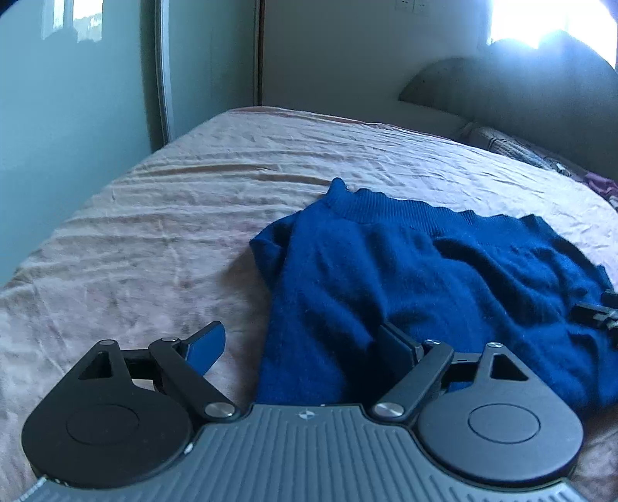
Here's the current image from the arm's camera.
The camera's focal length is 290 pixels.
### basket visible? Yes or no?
no

### Locate a blue knit garment with one point.
(425,278)

